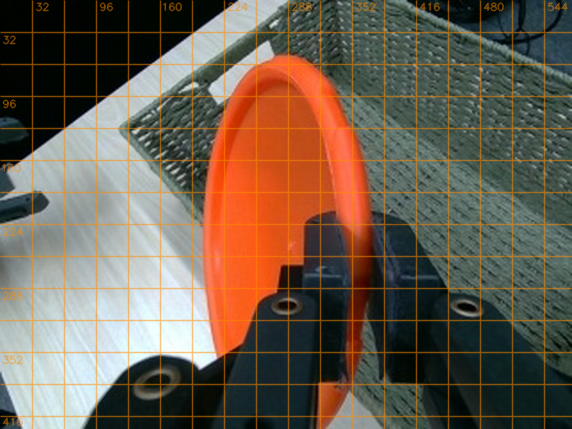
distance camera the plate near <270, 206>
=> 21.2 cm
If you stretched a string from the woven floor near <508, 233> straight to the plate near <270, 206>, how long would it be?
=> 24.5 cm
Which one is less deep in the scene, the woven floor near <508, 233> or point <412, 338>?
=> point <412, 338>
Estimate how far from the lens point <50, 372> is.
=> 39.8 cm
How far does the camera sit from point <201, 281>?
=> 40.0 cm
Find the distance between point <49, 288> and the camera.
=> 44.6 cm
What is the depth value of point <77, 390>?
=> 38.2 cm
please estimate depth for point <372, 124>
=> 42.7 cm
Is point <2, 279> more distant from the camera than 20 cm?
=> yes
